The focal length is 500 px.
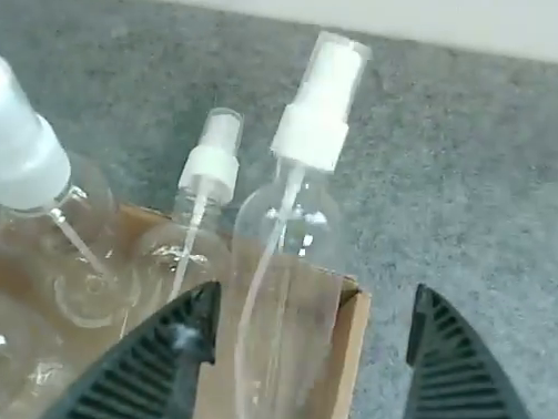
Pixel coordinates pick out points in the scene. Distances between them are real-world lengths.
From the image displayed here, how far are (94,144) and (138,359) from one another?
0.20m

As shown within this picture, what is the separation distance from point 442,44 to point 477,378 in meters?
0.29

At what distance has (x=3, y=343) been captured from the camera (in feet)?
0.45

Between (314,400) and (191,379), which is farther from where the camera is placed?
(314,400)

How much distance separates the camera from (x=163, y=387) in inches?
3.51

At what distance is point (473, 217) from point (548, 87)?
0.12 m

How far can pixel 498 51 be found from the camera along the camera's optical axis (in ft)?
1.10

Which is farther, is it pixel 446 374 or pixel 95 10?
pixel 95 10

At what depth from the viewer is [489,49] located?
335 millimetres

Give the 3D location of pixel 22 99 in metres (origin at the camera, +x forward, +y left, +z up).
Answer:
(0.120, 0.062, 0.027)

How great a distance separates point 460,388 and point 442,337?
0.047ft

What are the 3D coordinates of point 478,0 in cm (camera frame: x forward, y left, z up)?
(30.7, -12.2, 12.8)

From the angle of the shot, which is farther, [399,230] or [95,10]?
[95,10]

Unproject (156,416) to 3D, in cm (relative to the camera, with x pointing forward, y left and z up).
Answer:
(8.3, 2.0, -3.4)

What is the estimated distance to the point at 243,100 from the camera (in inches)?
11.40

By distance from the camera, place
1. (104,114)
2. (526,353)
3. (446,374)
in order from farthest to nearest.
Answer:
1. (104,114)
2. (526,353)
3. (446,374)

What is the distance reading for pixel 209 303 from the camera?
109 millimetres

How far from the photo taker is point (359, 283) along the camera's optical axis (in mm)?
248

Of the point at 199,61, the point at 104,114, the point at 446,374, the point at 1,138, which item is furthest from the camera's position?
the point at 199,61

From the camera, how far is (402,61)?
31.9 cm

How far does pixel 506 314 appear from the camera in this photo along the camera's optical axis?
0.817 feet

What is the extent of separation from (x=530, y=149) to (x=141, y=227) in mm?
229

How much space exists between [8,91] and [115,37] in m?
0.20
